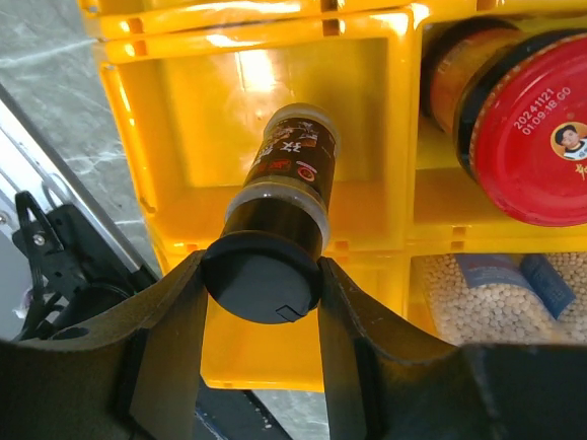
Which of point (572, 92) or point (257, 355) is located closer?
point (572, 92)

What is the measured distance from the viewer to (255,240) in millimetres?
119

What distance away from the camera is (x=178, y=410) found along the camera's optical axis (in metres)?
0.10

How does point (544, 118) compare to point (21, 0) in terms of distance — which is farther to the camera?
point (21, 0)

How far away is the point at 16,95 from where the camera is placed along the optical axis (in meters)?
0.28

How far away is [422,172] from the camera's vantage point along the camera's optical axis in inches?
10.63

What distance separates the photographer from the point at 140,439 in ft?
0.25

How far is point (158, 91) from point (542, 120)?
0.22 meters

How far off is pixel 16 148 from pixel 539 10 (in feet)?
1.14

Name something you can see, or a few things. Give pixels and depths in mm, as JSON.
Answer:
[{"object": "yellow bin", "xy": [253, 31], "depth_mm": 173}, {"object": "red-lidded jar", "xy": [537, 143], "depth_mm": 133}]

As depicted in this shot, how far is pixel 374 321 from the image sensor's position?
0.283 feet

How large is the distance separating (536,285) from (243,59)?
0.752 ft

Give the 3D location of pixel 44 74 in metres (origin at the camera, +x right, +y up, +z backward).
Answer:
(-0.176, 0.103, -0.272)

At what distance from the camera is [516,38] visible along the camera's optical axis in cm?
15.9

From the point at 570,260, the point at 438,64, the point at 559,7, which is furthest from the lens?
the point at 570,260

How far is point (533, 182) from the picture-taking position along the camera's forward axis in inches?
5.51

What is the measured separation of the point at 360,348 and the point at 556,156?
0.355 ft

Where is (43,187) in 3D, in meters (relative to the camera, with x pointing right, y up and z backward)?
(-0.204, 0.027, -0.315)
